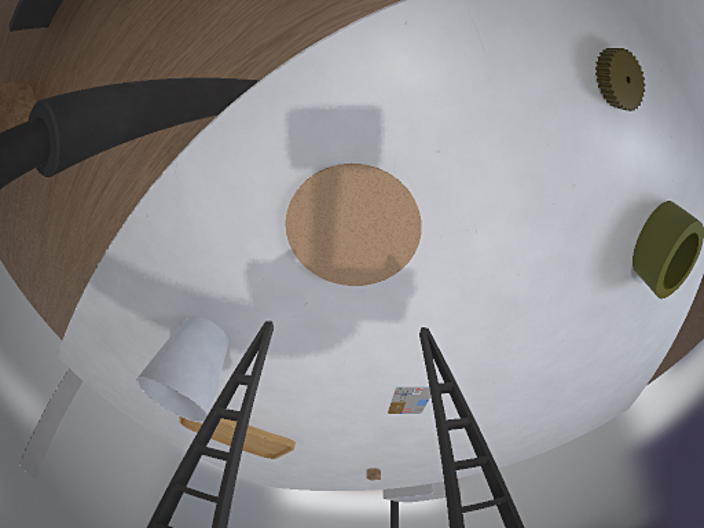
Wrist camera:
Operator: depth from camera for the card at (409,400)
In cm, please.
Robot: Around 35.0cm
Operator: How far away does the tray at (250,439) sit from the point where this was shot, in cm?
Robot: Around 51.4cm
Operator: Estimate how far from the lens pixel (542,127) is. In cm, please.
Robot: Around 14.6cm
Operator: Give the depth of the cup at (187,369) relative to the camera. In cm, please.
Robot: Around 21.4cm
